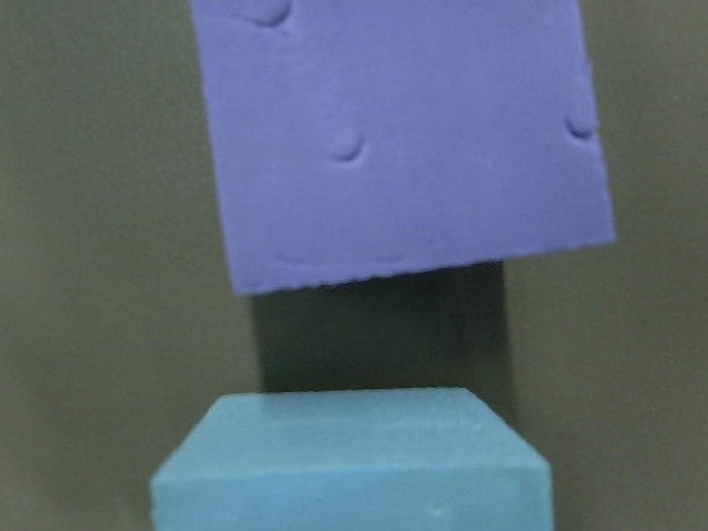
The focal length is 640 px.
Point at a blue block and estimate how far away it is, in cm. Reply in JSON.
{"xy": [407, 480], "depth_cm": 9.6}
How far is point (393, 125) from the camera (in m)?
0.101
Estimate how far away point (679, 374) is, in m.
0.160
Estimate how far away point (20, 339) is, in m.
0.164
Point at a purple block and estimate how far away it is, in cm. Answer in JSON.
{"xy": [397, 67], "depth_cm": 10.1}
